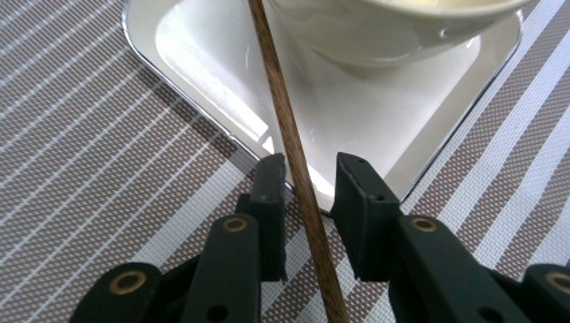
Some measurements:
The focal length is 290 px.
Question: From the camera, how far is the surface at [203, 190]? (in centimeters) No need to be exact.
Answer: 13

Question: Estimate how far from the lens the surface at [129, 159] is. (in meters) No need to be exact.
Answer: 0.13

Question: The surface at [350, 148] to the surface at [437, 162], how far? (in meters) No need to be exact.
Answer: 0.05

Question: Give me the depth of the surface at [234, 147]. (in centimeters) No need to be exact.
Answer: 14

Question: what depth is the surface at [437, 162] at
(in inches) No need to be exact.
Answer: 6

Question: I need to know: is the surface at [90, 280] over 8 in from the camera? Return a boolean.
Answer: False

